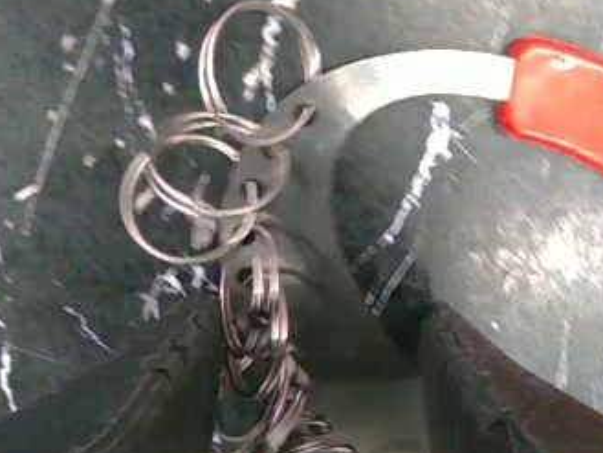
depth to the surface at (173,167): 6 in
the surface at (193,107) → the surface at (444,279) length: 2 in
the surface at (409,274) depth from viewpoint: 6 in
